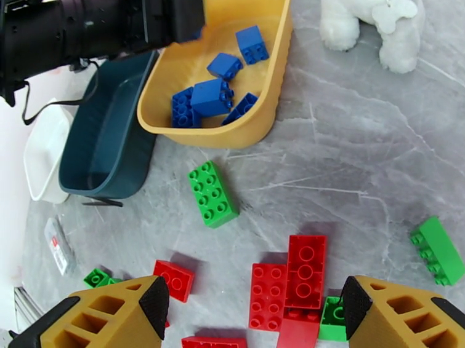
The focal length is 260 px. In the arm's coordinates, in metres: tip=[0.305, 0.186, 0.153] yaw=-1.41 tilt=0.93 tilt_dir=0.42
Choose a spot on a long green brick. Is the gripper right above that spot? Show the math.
Long green brick: at (332, 323)
Spot straight below the gripper: (305, 278)
Gap right in the image ≈ 0.024 m
Gap up in the image ≈ -0.041 m
Image right, in the arm's axes = (cos(yaw), sin(yaw)) = (cos(-1.41), sin(-1.41)) = (0.160, -0.987)
Image up, in the arm's axes = (-sin(yaw), cos(yaw)) = (0.987, 0.160)
Move = gap right × image right + gap up × image up = 0.024 × (0.160, -0.987) + (-0.041) × (0.987, 0.160) = (-0.037, -0.030) m
New position = tip + move = (0.305, 0.186) + (-0.037, -0.030) = (0.268, 0.156) m
Distance to move = √((-0.037)² + (-0.030)²) = 0.048 m
Lined up (within 0.02 m)? 0.048 ≥ 0.02, so no
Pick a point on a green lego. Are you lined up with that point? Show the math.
Green lego: at (430, 238)
Spot straight below the gripper: (305, 278)
Gap right in the image ≈ 0.109 m
Gap up in the image ≈ 0.019 m
Image right, in the arm's axes = (cos(yaw), sin(yaw)) = (cos(-1.41), sin(-1.41)) = (0.160, -0.987)
Image up, in the arm's axes = (-sin(yaw), cos(yaw)) = (0.987, 0.160)
Move = gap right × image right + gap up × image up = 0.109 × (0.160, -0.987) + 0.019 × (0.987, 0.160) = (0.036, -0.105) m
New position = tip + move = (0.305, 0.186) + (0.036, -0.105) = (0.341, 0.081) m
Distance to move = √(0.036² + (-0.105)²) = 0.111 m
Lined up (within 0.02 m)? 0.111 ≥ 0.02, so no
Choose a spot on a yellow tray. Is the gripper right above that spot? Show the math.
Yellow tray: at (236, 10)
Spot straight below the gripper: (305, 278)
Gap right in the image ≈ -0.064 m
Gap up in the image ≈ 0.364 m
Image right, in the arm's axes = (cos(yaw), sin(yaw)) = (cos(-1.41), sin(-1.41)) = (0.160, -0.987)
Image up, in the arm's axes = (-sin(yaw), cos(yaw)) = (0.987, 0.160)
Move = gap right × image right + gap up × image up = -0.064 × (0.160, -0.987) + 0.364 × (0.987, 0.160) = (0.349, 0.121) m
New position = tip + move = (0.305, 0.186) + (0.349, 0.121) = (0.654, 0.307) m
Distance to move = √(0.349² + 0.121²) = 0.369 m
Lined up (within 0.02 m)? 0.369 ≥ 0.02, so no
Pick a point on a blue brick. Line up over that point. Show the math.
Blue brick: at (250, 40)
Spot straight below the gripper: (305, 278)
Gap right in the image ≈ -0.040 m
Gap up in the image ≈ 0.268 m
Image right, in the arm's axes = (cos(yaw), sin(yaw)) = (cos(-1.41), sin(-1.41)) = (0.160, -0.987)
Image up, in the arm's axes = (-sin(yaw), cos(yaw)) = (0.987, 0.160)
Move = gap right × image right + gap up × image up = -0.040 × (0.160, -0.987) + 0.268 × (0.987, 0.160) = (0.258, 0.082) m
New position = tip + move = (0.305, 0.186) + (0.258, 0.082) = (0.563, 0.268) m
Distance to move = √(0.258² + 0.082²) = 0.271 m
Lined up before the move (within 0.02 m)? 0.271 ≥ 0.02, so no
